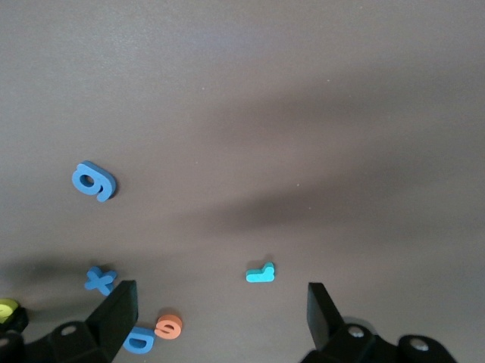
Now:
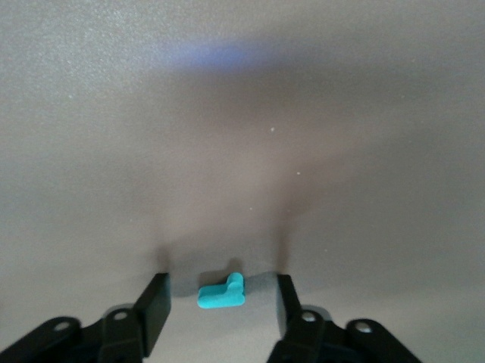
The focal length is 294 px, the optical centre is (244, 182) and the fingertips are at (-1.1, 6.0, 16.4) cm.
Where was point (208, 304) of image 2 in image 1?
[252, 279]
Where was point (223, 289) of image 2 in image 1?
[261, 271]
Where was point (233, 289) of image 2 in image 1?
[268, 271]
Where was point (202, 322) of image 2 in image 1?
[247, 290]
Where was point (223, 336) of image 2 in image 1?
[258, 301]
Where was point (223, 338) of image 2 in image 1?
[258, 302]
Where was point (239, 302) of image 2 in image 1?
[270, 279]
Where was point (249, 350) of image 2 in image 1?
[273, 311]
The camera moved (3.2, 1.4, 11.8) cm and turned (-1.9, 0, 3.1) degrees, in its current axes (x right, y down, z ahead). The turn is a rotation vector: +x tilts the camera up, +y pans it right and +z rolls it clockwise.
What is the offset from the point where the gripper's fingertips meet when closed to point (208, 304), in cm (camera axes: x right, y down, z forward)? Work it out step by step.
Match in image 1: (252, 279)
Lens distortion: small
Without the rotation = (252, 279) rotated by (1.9, 0, -3.1) degrees = (257, 268)
Disparity in x = 257 - 208 = 49 px
Pixels from centre = 257 - 244 = 13 px
Depth = (focal length * move right - pixels from centre * move ahead) / disparity = (294 * 3.2 - 13 * 11.8) / 49 = (940.8 - 153.4) / 49 = 787.4 / 49 = 16.1 cm
Right of the camera = (x - centre x) * depth / focal length = (208 - 244) * 16.1 / 294 = -2.0 cm
Down from the camera = (y - centre y) * depth / focal length = (304 - 182) * 16.1 / 294 = 6.7 cm
Offset = (right, down, depth) - fingertips = (-2.0, 6.7, 16.1) - (-1.1, 6.0, 16.4) = (-0.9, 0.7, -0.3) cm
Between the fingers? yes
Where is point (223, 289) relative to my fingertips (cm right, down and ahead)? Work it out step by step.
Match in image 1: (261, 271)
Lens distortion: small
Without the rotation = (261, 271) rotated by (1.9, 0, -3.1) degrees = (265, 259)
Disparity in x = 265 - 223 = 42 px
Pixels from centre = 265 - 244 = 21 px
Depth = (focal length * move right - pixels from centre * move ahead) / disparity = (294 * 3.2 - 21 * 11.8) / 42 = (940.8 - 247.8) / 42 = 693 / 42 = 16.5 cm
Right of the camera = (x - centre x) * depth / focal length = (223 - 244) * 16.5 / 294 = -1.2 cm
Down from the camera = (y - centre y) * depth / focal length = (289 - 182) * 16.5 / 294 = 6.0 cm
Offset = (right, down, depth) - fingertips = (-1.2, 6.0, 16.5) - (-1.1, 6.0, 16.4) = (-0.1, 0.0, 0.1) cm
Between the fingers? yes
